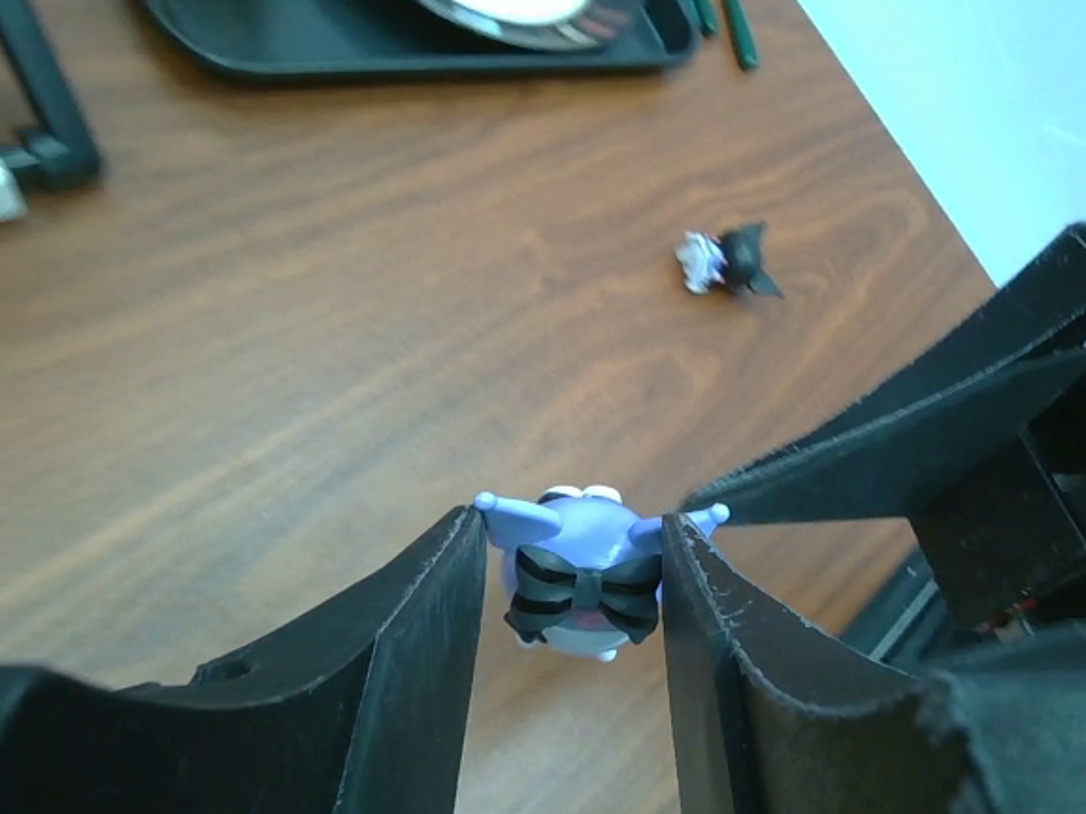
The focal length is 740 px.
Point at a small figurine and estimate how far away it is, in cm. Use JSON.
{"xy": [724, 260], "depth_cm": 43.9}
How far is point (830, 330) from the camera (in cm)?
50.2
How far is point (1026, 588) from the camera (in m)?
0.186
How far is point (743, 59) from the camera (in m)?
0.561
